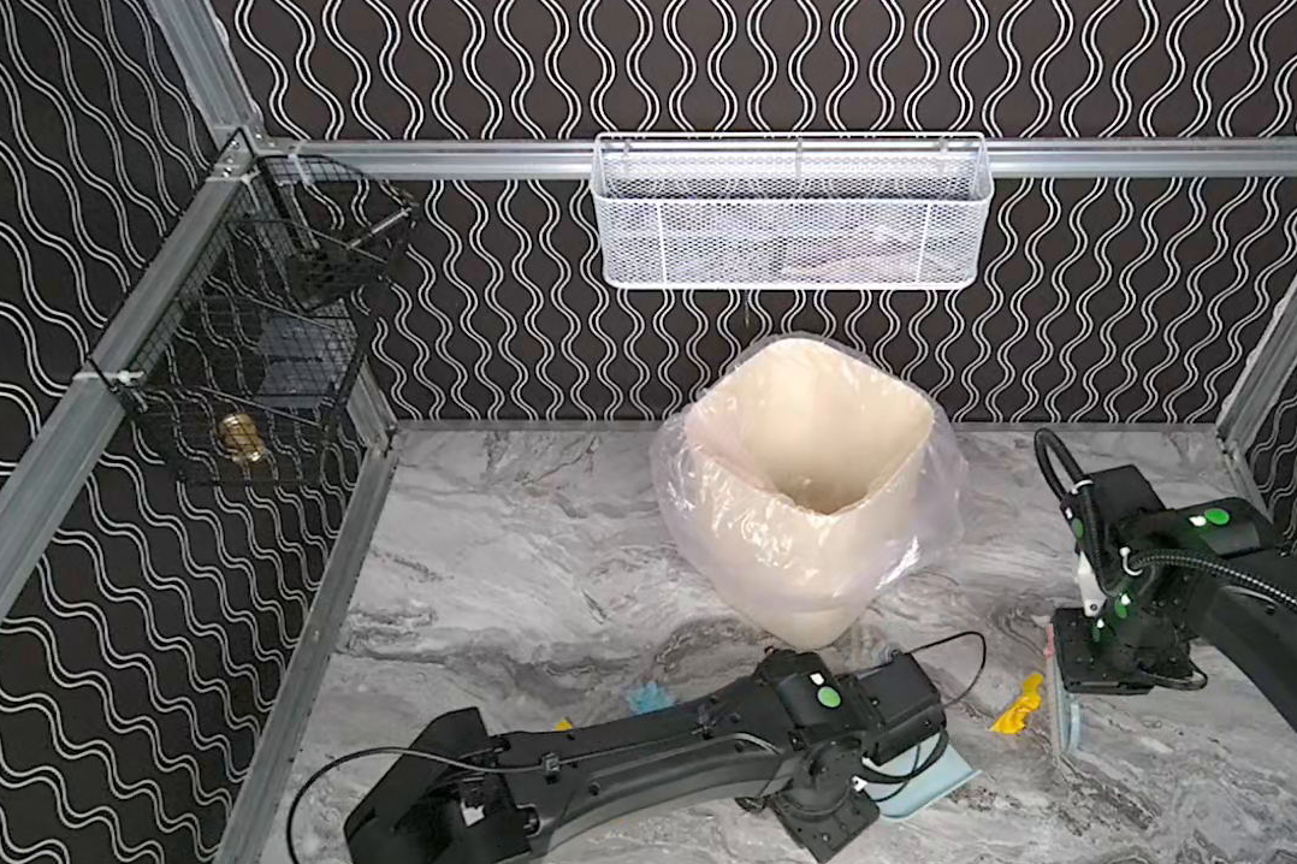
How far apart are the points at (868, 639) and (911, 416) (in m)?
0.272
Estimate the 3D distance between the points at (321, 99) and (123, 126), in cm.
19.8
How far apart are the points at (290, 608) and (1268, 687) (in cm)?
98.8
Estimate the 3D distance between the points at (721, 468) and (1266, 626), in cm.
46.6
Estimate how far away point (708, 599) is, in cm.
105.3
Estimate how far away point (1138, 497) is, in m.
0.666
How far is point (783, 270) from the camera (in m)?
0.921
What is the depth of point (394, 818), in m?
0.471
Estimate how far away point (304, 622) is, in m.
1.089
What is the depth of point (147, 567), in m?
0.804
